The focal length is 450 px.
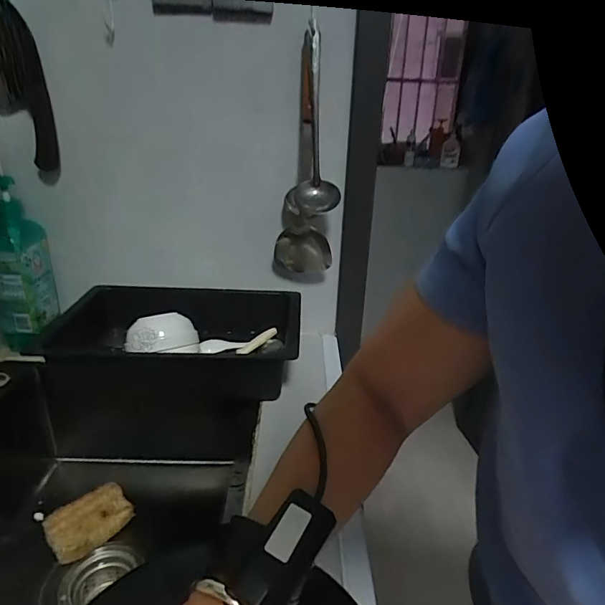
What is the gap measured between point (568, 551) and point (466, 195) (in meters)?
2.192

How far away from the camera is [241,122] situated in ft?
2.643

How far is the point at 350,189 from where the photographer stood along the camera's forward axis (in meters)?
0.758

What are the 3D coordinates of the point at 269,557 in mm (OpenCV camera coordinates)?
(-19, 142, 252)

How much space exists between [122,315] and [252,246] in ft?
1.598

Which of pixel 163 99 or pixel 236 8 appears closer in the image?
pixel 163 99

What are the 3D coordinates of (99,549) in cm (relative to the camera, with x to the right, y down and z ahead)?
(-28.2, 34.4, 63.0)

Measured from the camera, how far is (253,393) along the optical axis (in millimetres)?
635

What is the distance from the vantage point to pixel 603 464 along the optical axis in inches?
7.43

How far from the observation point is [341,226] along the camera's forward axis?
77.0cm

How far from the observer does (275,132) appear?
92.6cm

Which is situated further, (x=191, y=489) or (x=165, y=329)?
(x=191, y=489)

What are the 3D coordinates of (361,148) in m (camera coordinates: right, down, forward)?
(0.099, -0.257, 0.754)

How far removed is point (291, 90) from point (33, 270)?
56.4cm

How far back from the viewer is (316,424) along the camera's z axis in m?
0.347

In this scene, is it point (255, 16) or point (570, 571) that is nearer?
point (570, 571)

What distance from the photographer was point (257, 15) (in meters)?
0.703

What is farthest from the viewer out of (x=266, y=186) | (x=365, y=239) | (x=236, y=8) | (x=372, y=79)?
(x=266, y=186)

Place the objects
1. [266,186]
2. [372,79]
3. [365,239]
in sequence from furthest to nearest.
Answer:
[266,186] → [365,239] → [372,79]

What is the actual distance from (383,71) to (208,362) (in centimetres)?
53.9

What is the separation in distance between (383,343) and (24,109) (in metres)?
0.672

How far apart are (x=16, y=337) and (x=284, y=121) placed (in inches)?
24.79

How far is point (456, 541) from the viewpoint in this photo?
1189mm
